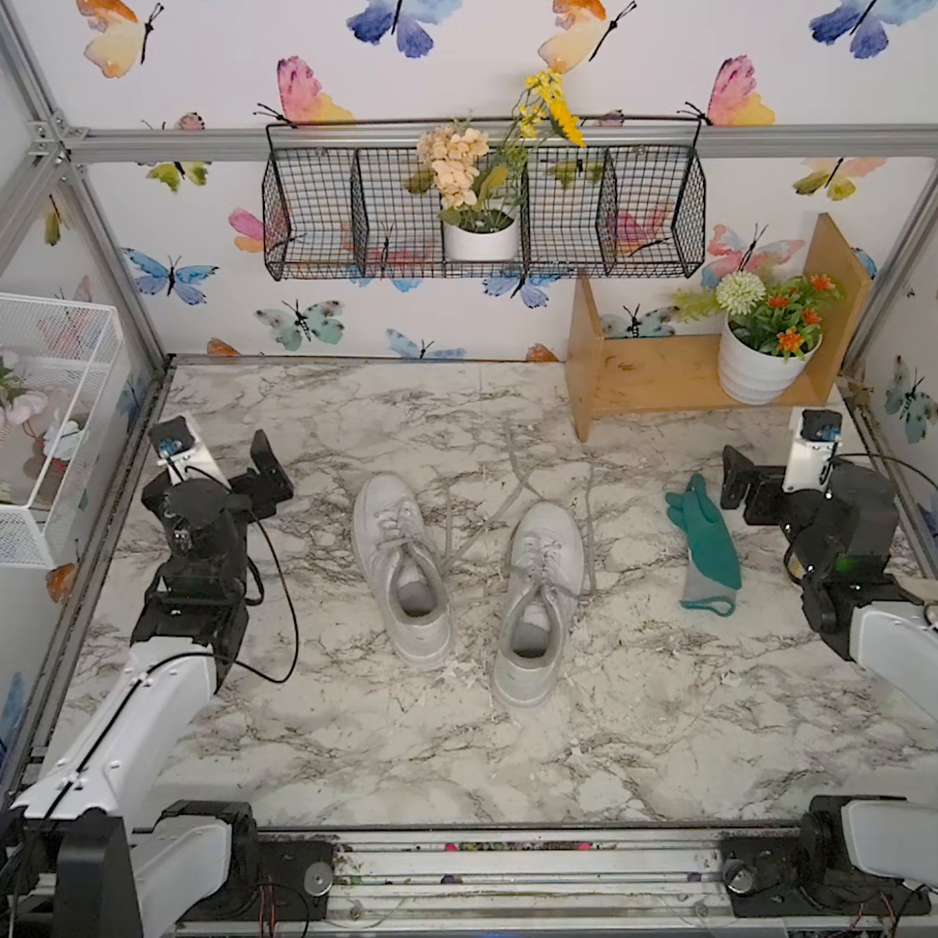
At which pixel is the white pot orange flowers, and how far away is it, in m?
(770, 329), 0.999 m
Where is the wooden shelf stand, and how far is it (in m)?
(610, 375), 1.130 m
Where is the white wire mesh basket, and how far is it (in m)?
(32, 391), 0.766 m
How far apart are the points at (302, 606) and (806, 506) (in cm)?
62.0
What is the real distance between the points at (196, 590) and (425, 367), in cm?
66.8
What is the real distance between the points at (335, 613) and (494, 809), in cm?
30.9
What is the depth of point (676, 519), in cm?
102.2
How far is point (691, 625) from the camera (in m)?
0.935
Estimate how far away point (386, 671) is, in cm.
89.9
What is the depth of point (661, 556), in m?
1.000
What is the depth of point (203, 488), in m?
0.641
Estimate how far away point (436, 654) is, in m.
0.872
